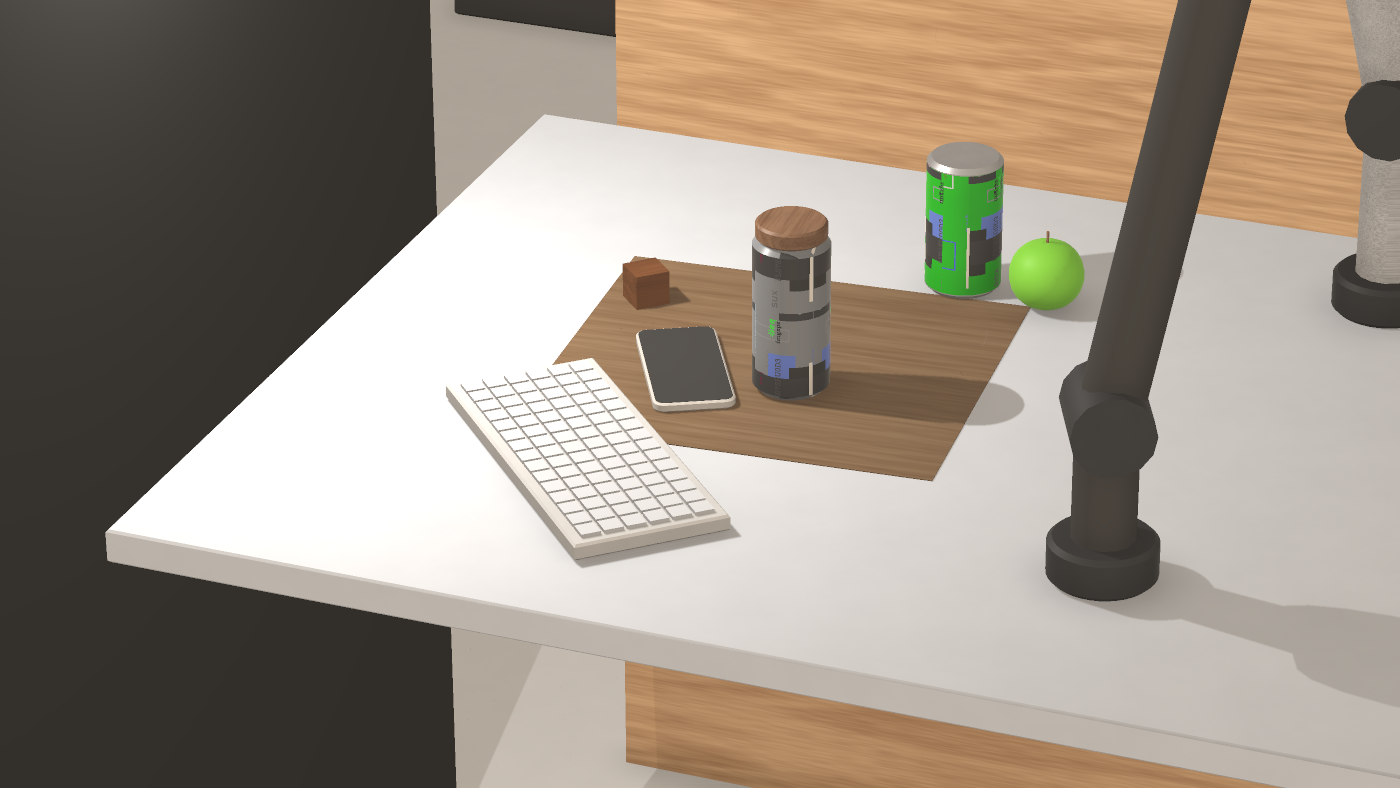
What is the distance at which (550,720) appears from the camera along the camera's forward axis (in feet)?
16.314

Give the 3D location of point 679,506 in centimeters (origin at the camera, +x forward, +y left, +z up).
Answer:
(361.2, 1.6, -8.8)

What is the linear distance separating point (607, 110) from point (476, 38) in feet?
1.074

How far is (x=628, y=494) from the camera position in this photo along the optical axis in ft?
11.910

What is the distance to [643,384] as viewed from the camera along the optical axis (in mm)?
3839

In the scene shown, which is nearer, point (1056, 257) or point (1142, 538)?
point (1142, 538)

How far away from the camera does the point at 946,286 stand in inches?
156.54

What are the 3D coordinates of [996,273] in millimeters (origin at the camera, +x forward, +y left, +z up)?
(3983, -255, 104)

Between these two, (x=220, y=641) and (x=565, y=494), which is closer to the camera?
(x=565, y=494)

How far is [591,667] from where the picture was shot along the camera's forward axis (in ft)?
16.643

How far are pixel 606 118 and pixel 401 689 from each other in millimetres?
1983

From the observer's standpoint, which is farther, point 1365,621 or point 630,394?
point 630,394

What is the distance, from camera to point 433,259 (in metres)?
4.060

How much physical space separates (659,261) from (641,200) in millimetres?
200

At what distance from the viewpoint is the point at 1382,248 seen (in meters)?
3.912

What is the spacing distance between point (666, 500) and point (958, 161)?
49.2 centimetres

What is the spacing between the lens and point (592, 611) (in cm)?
350.1
